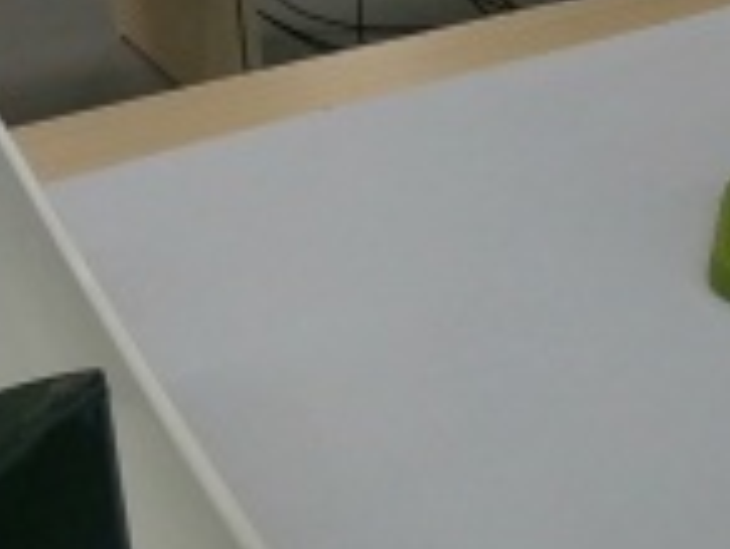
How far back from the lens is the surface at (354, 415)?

33 cm.

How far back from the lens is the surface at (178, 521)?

20 cm.

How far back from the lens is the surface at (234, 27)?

183 cm.

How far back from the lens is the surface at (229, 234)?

41 cm.

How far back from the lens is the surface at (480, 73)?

53 cm.

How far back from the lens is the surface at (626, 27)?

62 cm.

